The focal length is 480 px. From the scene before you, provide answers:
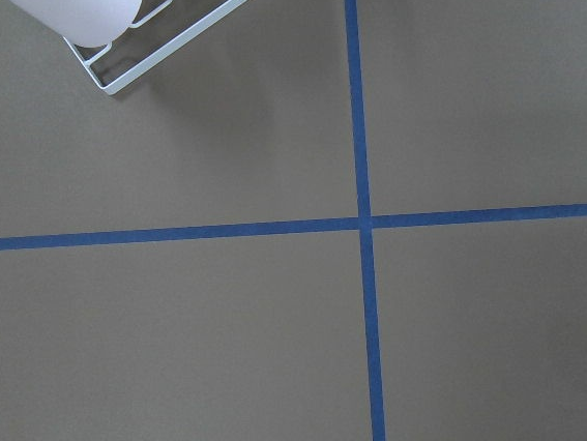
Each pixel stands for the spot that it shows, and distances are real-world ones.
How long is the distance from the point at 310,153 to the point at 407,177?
8.0 cm

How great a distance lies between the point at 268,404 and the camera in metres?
0.376

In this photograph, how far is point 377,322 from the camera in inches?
14.74

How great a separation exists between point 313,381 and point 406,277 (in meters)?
0.109

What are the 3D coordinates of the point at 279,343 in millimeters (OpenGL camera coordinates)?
(-11, -97, -379)

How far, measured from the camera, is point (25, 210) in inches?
15.94

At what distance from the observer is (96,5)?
0.292m

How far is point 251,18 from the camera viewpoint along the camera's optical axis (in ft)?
1.326

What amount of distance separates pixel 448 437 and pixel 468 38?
31.6cm

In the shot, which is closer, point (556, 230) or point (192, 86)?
point (556, 230)

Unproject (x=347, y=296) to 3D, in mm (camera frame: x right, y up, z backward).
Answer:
(43, -60, -378)

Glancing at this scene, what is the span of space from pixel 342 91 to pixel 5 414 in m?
0.378

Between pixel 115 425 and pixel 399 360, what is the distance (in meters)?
0.230

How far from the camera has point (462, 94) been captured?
38.5cm

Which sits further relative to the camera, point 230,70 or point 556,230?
point 230,70

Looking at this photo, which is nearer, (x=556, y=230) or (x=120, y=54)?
(x=556, y=230)

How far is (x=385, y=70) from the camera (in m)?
0.391

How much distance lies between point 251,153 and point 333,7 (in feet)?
0.456

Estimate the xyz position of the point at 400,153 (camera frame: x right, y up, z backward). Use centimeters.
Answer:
(8.5, 5.4, -38.5)

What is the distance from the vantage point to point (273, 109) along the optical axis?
396 mm

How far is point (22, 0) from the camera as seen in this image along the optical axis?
275 mm
